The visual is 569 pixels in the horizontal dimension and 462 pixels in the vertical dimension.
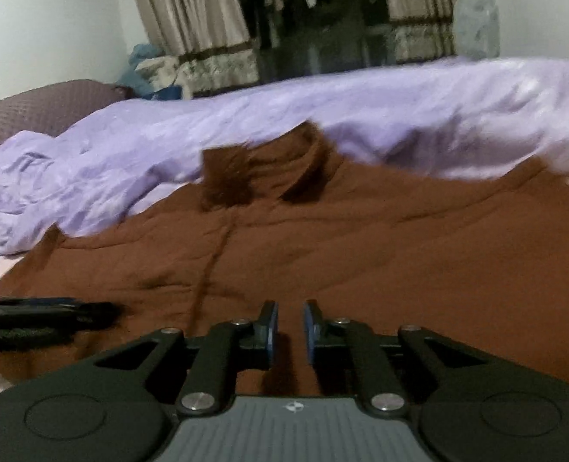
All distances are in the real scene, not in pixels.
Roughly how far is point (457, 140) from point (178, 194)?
1.211 ft

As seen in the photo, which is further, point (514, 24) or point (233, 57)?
point (233, 57)

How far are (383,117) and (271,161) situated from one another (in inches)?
6.57

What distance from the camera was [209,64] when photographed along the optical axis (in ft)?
6.84

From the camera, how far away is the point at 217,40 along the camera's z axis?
203.8 centimetres

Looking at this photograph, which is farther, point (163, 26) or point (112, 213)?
point (163, 26)

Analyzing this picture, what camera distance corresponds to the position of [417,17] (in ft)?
5.98

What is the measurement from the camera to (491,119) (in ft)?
1.12

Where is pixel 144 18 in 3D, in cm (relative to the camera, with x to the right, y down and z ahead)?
(-124.4, -185.1, 217.8)

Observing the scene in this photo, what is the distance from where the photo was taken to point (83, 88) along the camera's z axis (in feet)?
5.29

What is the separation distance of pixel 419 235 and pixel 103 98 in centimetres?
217.1

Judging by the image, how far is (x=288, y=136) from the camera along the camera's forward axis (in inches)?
16.88

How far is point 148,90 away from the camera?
219.2 cm

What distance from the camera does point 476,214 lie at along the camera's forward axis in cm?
23.4

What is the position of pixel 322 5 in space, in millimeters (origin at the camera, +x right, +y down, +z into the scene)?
(371, -2284, 2670)

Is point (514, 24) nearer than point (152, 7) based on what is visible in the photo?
Yes

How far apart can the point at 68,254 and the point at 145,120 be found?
1.25m
